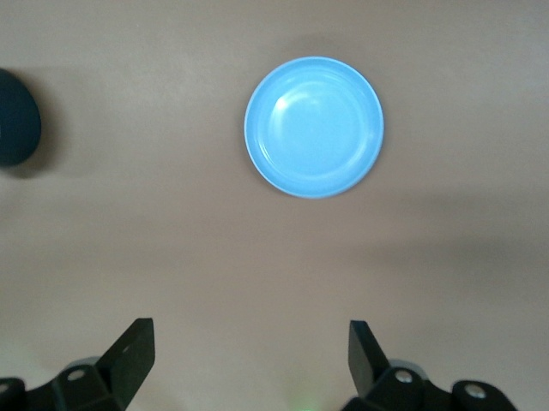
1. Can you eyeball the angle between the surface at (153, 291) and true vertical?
Around 90 degrees.
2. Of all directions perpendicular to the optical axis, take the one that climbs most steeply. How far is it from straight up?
Around 75 degrees.
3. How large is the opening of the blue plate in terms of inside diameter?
Around 0.18 m.
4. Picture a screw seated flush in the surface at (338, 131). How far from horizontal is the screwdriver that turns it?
Around 88 degrees.
